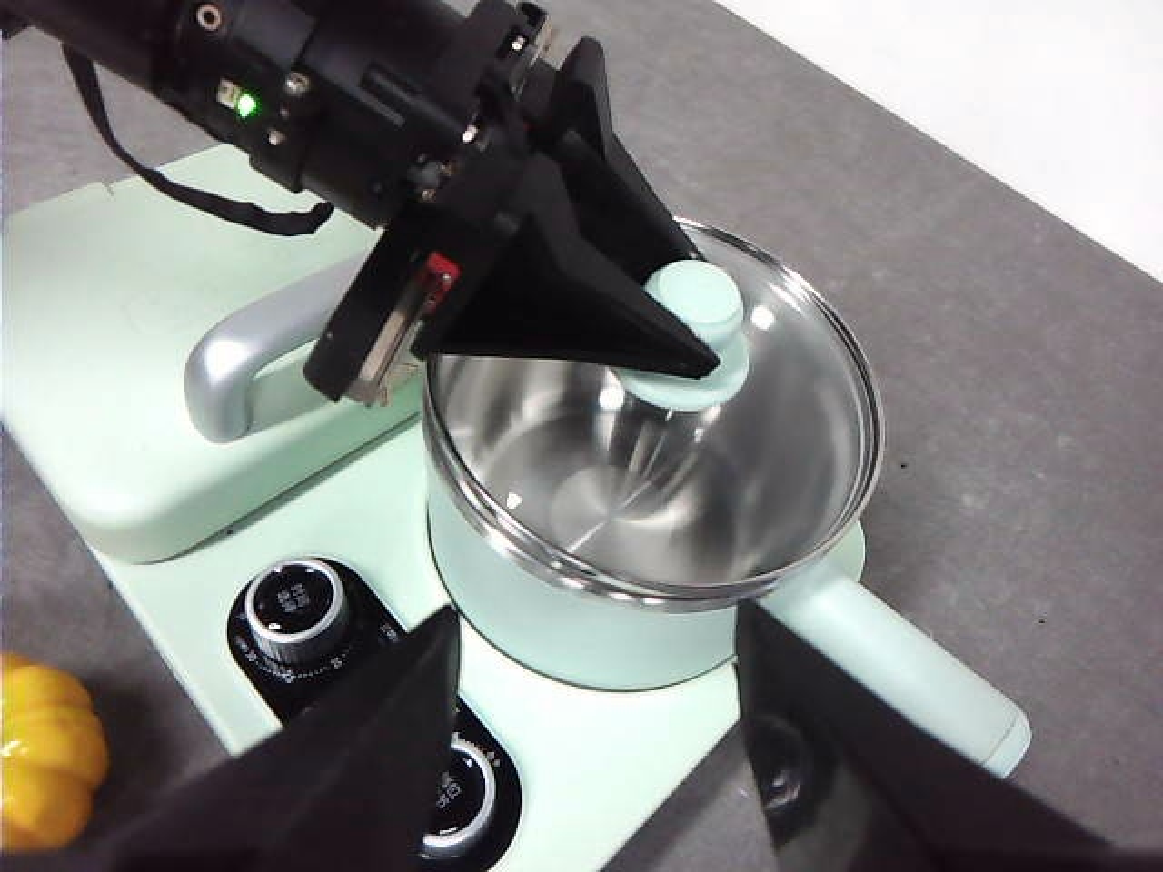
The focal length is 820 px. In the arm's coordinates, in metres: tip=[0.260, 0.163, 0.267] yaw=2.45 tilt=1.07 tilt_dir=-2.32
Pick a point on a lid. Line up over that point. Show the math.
Lid: at (802, 380)
Spot straight below the gripper: below the picture
Error right in the picture ≈ 0.086 m
Error up in the picture ≈ 0.155 m
Picture right, in the arm's axes = (cos(yaw), sin(yaw)) = (cos(2.45), sin(2.45)) = (-0.770, 0.638)
Picture up, in the arm's axes = (-sin(yaw), cos(yaw)) = (-0.638, -0.770)
Move = error right × picture right + error up × picture up = 0.086 × (-0.770, 0.638) + 0.155 × (-0.638, -0.770) = (-0.165, -0.064) m
Goal = tip + move = (0.260, 0.163) + (-0.165, -0.064) = (0.095, 0.099) m
Length of the move = √((-0.165)² + (-0.064)²) = 0.177 m
Already lined up (within 0.02 m)? 0.177 ≥ 0.02, so no
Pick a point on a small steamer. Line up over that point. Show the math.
Small steamer: at (546, 598)
Spot straight below the gripper: below the picture
Error right in the picture ≈ -0.003 m
Error up in the picture ≈ 0.069 m
Picture right, in the arm's axes = (cos(yaw), sin(yaw)) = (cos(2.45), sin(2.45)) = (-0.770, 0.638)
Picture up, in the arm's axes = (-sin(yaw), cos(yaw)) = (-0.638, -0.770)
Move = error right × picture right + error up × picture up = -0.003 × (-0.770, 0.638) + 0.069 × (-0.638, -0.770) = (-0.042, -0.055) m
Goal = tip + move = (0.260, 0.163) + (-0.042, -0.055) = (0.218, 0.108) m
Length of the move = √((-0.042)² + (-0.055)²) = 0.069 m
Already lined up (within 0.02 m)? 0.069 ≥ 0.02, so no
